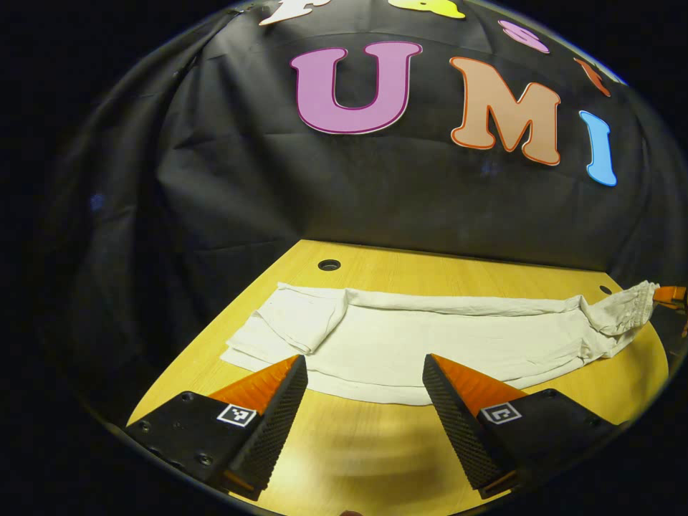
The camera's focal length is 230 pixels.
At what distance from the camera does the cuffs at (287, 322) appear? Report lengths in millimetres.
Approximately 353mm.

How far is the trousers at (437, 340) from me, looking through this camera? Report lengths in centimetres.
Close to 31.2cm.

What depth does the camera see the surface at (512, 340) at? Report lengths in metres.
About 0.284m from the camera.

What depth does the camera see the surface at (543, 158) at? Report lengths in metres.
The camera is 0.349m from the surface at (543, 158).

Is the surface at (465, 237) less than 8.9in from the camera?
No

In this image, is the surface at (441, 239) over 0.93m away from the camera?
No

